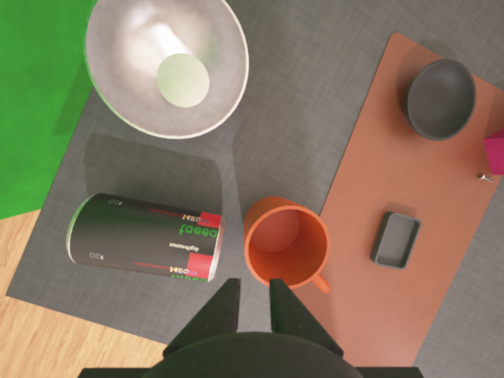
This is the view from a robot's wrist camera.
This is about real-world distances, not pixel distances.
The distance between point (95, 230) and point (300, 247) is 19.2 centimetres.
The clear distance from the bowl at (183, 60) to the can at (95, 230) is 6.3 centimetres.
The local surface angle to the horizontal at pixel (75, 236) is 5 degrees.
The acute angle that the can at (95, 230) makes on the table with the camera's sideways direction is 13 degrees.
